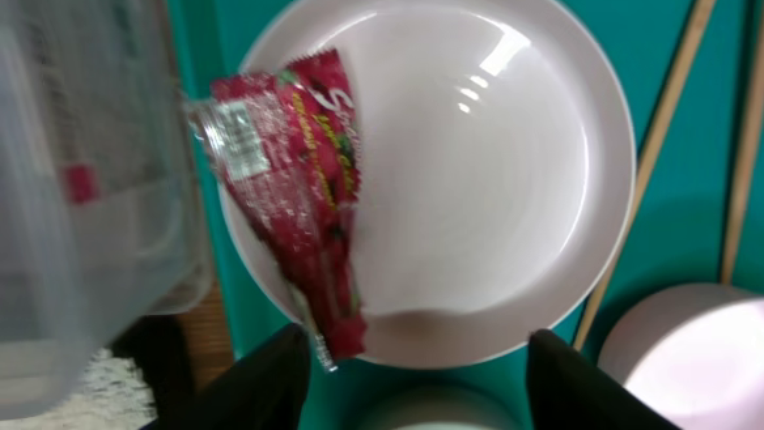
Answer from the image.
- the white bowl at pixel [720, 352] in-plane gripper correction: right 154mm and down 93mm
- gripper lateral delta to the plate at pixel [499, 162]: right 39mm
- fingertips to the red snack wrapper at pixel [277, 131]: 116mm
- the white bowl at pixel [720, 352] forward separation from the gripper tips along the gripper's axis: 87mm
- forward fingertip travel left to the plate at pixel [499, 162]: 121mm
